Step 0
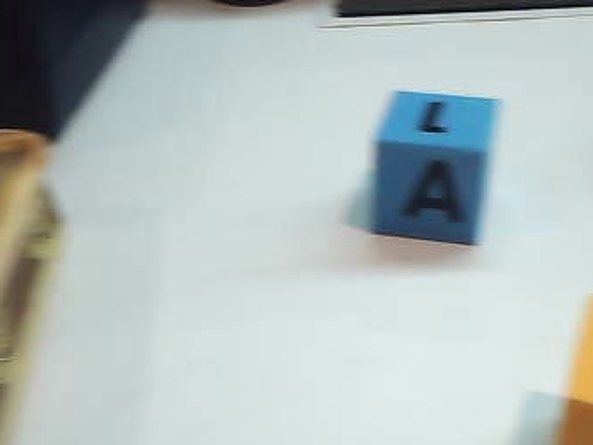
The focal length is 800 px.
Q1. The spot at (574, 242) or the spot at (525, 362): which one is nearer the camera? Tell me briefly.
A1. The closer one is the spot at (525, 362).

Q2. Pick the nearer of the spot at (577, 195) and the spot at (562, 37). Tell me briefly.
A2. The spot at (577, 195) is nearer.

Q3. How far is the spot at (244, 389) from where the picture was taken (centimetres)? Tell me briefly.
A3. Roughly 29.5 cm.

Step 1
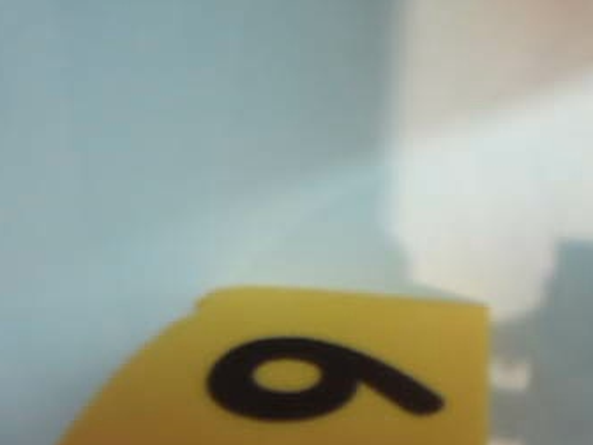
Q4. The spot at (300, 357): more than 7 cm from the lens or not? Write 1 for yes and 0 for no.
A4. 1

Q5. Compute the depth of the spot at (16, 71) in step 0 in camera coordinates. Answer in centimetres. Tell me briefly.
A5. 42.3 cm from the camera.

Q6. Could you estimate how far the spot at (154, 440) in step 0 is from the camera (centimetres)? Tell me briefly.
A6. That's 27.8 cm.

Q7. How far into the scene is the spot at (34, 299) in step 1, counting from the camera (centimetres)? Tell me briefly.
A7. Its depth is about 14.7 cm.

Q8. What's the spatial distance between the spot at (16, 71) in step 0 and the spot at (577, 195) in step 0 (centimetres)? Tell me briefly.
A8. Best guess: 28.9 cm.

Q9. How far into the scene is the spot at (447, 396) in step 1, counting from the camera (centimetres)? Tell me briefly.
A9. About 10.1 cm.

